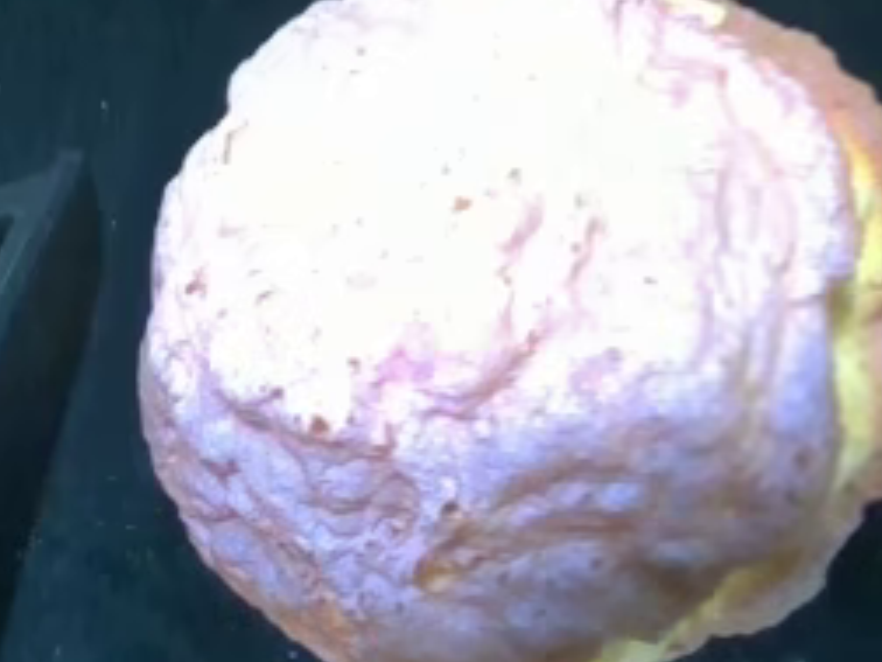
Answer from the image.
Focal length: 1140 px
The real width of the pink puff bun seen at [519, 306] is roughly 65 millimetres.
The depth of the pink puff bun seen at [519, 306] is 81 millimetres.
